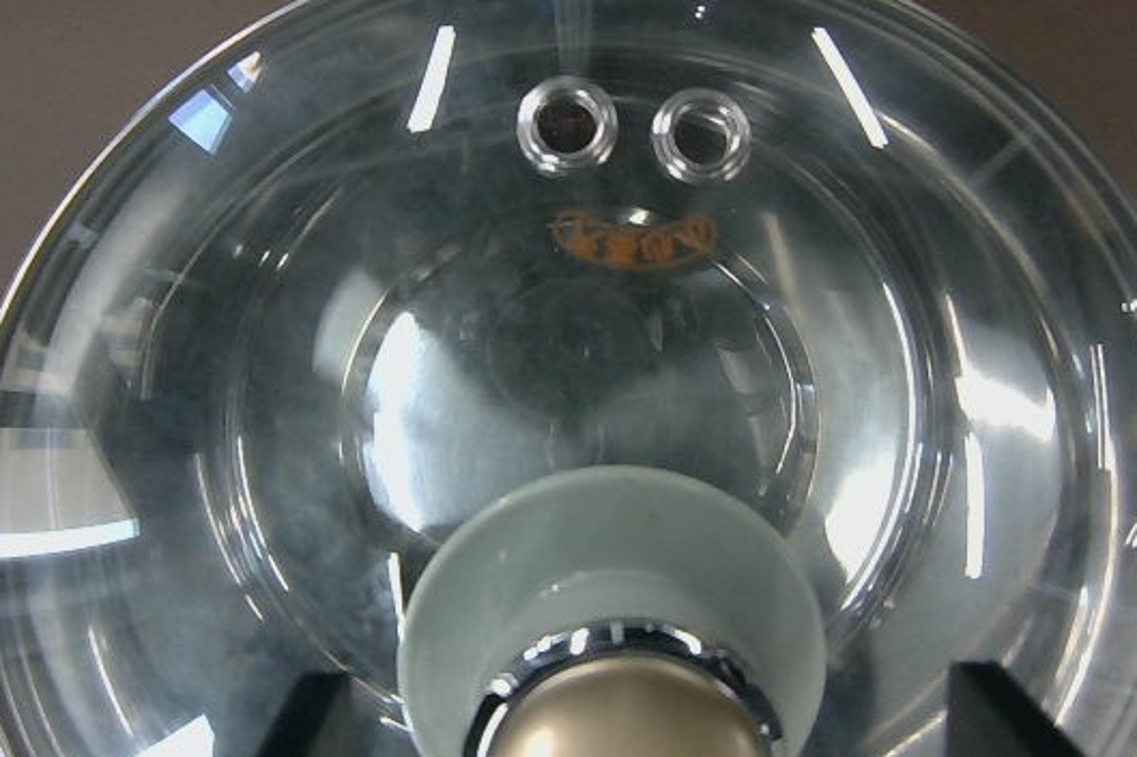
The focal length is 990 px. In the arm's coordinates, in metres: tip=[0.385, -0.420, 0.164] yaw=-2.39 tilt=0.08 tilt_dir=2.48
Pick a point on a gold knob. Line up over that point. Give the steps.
Gold knob: pixel (628, 745)
Spot straight below the gripper: (643, 687)
Offset right in the image ≈ -0.005 m
Offset up in the image ≈ 0.008 m (as if seen from straight overhead; perspective puts the point's pixel below the landing spot)
Image right, in the arm's axes = (cos(yaw), sin(yaw)) = (cos(-2.39), sin(-2.39)) = (-0.731, -0.683)
Image up, in the arm's axes = (-sin(yaw), cos(yaw)) = (0.683, -0.731)
Move = offset right × image right + offset up × image up = -0.005 × (-0.731, -0.683) + 0.008 × (0.683, -0.731) = (0.009, -0.002) m
New position = tip + move = (0.385, -0.420) + (0.009, -0.002) = (0.394, -0.422) m
Length of the move = √(0.009² + (-0.002)²) = 0.009 m
Already lined up (within 0.02 m)? 0.009 < 0.02, so yes
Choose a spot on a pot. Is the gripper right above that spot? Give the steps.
Pot: pixel (602, 276)
Spot straight below the gripper: (643, 687)
Offset right in the image ≈ -0.002 m
Offset up in the image ≈ 0.054 m
Image right, in the arm's axes = (cos(yaw), sin(yaw)) = (cos(-2.39), sin(-2.39)) = (-0.731, -0.683)
Image up, in the arm's axes = (-sin(yaw), cos(yaw)) = (0.683, -0.731)
Move = offset right × image right + offset up × image up = -0.002 × (-0.731, -0.683) + 0.054 × (0.683, -0.731) = (0.038, -0.038) m
New position = tip + move = (0.385, -0.420) + (0.038, -0.038) = (0.423, -0.458) m
Length of the move = √(0.038² + (-0.038)²) = 0.054 m
Lined up (within 0.02 m)? 0.054 ≥ 0.02, so no
